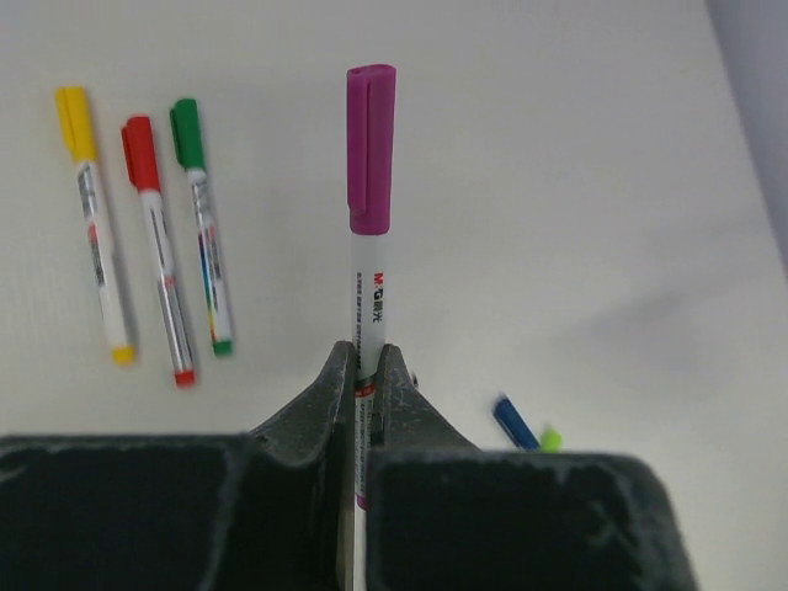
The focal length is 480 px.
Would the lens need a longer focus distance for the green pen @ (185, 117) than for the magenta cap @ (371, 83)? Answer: yes
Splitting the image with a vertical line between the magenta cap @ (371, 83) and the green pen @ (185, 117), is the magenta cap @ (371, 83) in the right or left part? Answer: right
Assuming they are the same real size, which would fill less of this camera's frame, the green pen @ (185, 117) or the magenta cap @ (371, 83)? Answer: the green pen
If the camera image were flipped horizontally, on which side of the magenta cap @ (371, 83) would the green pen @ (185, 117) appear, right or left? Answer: right
